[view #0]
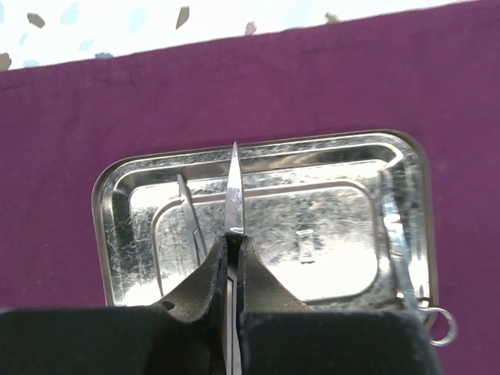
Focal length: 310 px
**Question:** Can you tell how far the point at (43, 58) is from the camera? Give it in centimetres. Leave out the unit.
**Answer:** 22.3

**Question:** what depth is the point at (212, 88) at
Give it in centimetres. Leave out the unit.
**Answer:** 22.4

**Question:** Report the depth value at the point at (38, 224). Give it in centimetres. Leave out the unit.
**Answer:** 22.8

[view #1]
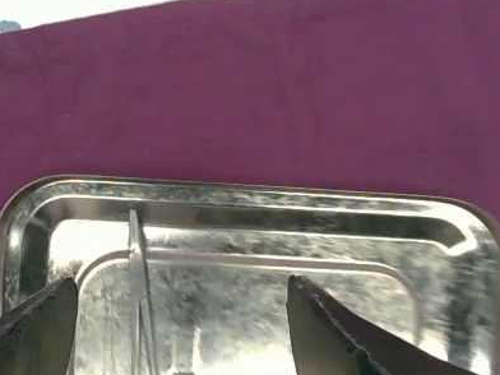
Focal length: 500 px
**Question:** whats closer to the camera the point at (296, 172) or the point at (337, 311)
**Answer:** point at (337, 311)

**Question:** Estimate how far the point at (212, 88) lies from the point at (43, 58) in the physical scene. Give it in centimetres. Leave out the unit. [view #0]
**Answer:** 12.8

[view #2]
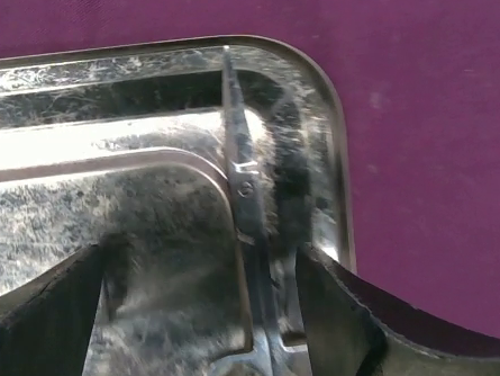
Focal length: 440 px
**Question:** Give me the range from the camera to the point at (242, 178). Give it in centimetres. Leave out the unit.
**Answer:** 15.3

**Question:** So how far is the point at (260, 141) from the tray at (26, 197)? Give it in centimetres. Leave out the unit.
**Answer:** 8.3

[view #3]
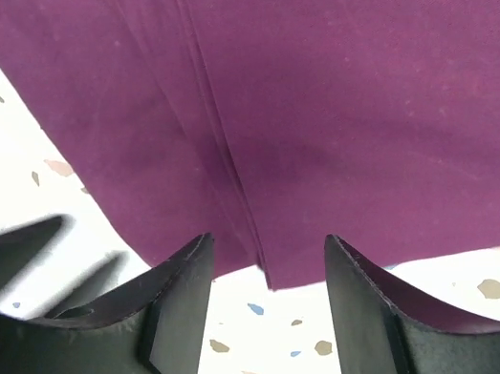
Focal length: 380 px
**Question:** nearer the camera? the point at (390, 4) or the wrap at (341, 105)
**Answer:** point at (390, 4)

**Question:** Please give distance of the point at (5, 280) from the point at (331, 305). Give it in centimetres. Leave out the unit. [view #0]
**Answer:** 25.0

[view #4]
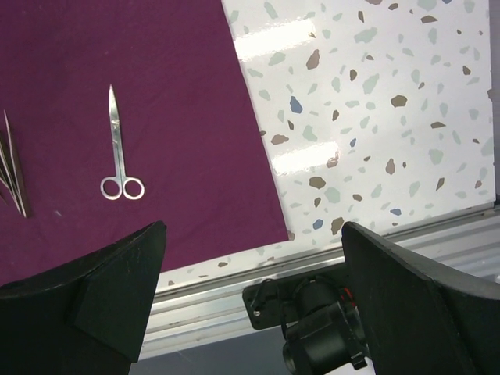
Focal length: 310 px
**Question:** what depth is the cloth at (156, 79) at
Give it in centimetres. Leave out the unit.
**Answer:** 34.5

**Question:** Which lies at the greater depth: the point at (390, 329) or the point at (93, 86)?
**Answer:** point at (93, 86)

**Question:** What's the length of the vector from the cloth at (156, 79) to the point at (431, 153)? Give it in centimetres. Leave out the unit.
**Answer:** 34.5

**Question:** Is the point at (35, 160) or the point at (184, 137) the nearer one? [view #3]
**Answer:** point at (184, 137)

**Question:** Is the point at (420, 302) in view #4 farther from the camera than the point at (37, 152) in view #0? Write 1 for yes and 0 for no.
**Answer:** 0

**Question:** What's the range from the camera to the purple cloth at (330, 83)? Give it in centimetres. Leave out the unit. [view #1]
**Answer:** 24.9

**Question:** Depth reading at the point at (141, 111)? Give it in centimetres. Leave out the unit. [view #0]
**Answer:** 22.4

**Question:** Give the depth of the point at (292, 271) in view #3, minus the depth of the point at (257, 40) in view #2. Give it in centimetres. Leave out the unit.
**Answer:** 9.0

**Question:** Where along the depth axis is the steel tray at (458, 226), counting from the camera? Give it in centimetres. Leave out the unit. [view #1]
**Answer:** 25.1

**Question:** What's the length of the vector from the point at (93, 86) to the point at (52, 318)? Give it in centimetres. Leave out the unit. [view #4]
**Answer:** 34.5

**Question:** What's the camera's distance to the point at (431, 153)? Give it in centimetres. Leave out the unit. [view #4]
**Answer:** 38.4

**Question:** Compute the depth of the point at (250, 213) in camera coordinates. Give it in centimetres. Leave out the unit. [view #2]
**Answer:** 15.5

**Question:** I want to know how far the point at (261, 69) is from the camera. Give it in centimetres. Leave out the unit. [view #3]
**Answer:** 17.3

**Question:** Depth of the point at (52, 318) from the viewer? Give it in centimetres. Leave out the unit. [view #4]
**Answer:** 6.7

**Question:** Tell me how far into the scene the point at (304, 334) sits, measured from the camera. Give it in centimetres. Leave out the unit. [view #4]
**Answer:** 31.5

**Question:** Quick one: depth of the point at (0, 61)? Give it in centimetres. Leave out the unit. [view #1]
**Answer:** 23.7

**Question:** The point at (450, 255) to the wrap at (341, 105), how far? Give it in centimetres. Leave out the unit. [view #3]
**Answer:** 12.2

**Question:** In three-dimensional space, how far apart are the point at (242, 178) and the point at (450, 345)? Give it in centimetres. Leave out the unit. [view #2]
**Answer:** 9.4

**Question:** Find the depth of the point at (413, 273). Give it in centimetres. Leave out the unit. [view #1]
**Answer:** 24.9

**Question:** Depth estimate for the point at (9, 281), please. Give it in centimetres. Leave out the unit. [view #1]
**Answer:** 23.2

